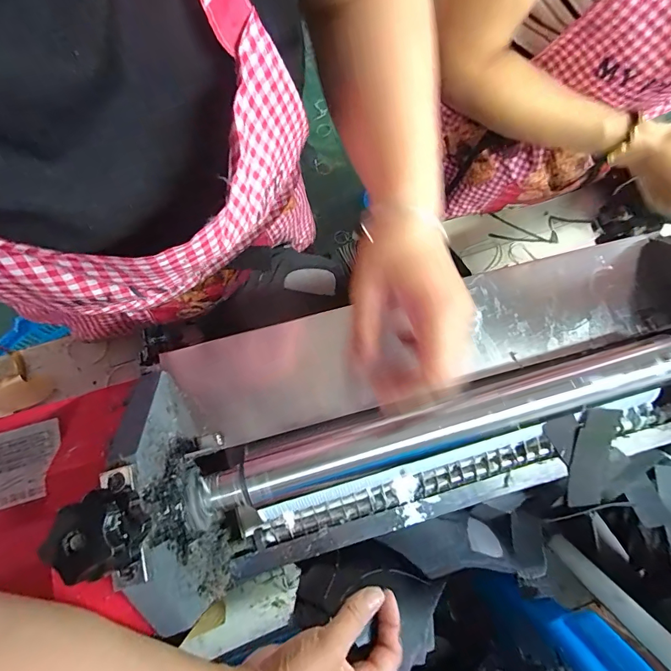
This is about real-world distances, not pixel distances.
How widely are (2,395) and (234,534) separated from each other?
393 mm

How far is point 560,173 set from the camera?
1.707 ft

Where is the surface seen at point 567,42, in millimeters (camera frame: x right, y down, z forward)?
(222, -280, 378)

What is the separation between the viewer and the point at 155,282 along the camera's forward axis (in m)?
0.23

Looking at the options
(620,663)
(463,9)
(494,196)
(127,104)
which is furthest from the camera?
(494,196)

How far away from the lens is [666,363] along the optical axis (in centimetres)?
32.7

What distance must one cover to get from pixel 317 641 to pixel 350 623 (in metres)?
0.03

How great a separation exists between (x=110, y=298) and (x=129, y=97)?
113mm

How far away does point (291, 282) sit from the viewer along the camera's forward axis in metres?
0.55

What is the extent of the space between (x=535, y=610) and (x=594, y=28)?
1.805 feet

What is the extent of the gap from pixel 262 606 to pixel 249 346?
31.9 cm

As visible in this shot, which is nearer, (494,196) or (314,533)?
(314,533)

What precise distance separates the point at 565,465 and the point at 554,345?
123 millimetres

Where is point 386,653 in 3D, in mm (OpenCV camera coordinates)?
(40, 252, 314)

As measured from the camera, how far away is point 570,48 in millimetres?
380

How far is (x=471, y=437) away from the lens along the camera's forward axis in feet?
1.08

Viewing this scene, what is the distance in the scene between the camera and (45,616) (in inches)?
8.77

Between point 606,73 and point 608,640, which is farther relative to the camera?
point 606,73

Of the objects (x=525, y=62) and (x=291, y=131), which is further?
(x=525, y=62)

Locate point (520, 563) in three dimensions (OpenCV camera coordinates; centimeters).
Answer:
(19.4, 24.0, 41.7)

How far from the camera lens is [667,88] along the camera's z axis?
0.37 m

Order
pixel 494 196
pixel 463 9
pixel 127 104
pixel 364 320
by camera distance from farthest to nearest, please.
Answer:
pixel 494 196
pixel 463 9
pixel 364 320
pixel 127 104

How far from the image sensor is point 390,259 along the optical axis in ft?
0.85
